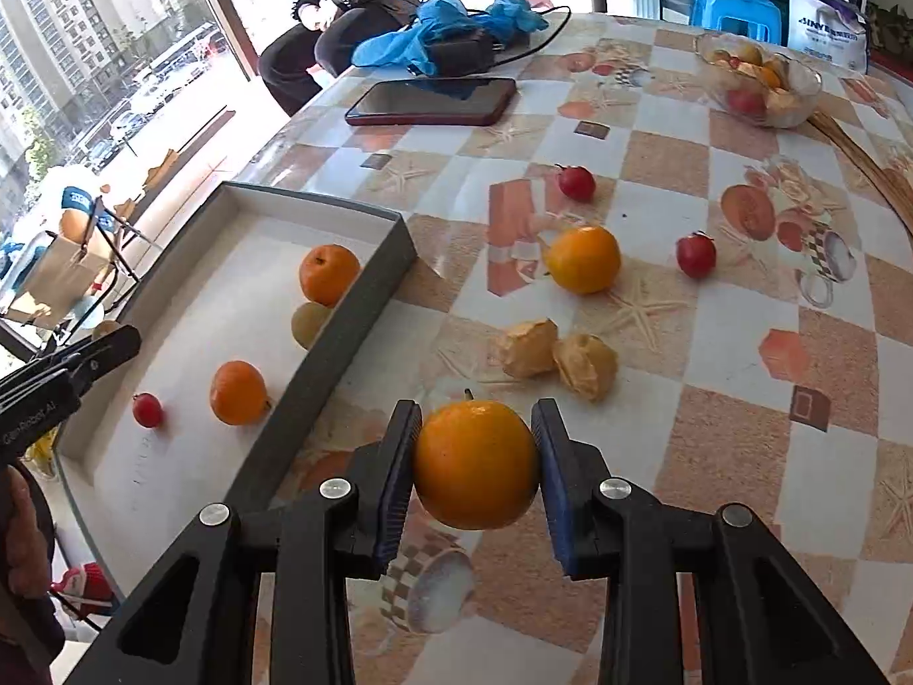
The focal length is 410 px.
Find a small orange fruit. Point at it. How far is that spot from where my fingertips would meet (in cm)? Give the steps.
Where the fingertips would meet: pixel (479, 418), depth ≈ 12.9 cm
Small orange fruit: pixel (330, 269), depth ≈ 21.5 cm
Ahead = object depth − fingertip depth = 21.5 − 12.9 = 8.6 cm
Right of the fingertips ≈ -8.2 cm
Down from the fingertips ≈ -5.6 cm
Straight-line distance = √(ahead² + right² + down²) = √(8.6² + (-8.2)² + (-5.6)²) = 13.1 cm
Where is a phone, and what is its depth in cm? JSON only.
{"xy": [462, 99], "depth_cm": 33.2}
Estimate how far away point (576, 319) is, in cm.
20.3
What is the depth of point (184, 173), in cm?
141.5
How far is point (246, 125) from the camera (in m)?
1.597
